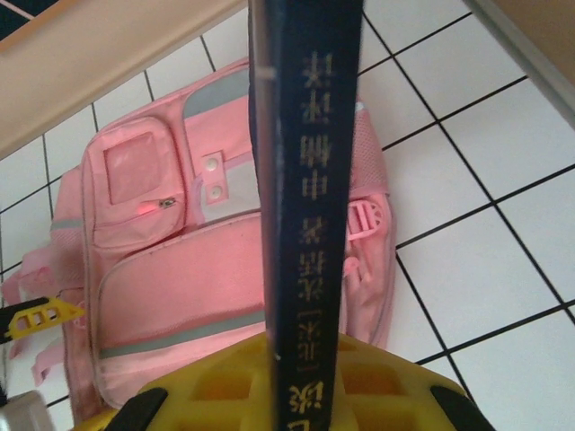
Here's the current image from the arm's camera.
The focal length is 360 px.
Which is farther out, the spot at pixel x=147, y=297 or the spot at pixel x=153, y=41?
the spot at pixel x=153, y=41
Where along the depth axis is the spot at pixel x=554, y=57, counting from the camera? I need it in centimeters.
33.9 cm
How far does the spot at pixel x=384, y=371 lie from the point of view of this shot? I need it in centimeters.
7.0 cm
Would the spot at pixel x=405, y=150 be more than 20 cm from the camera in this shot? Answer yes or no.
yes
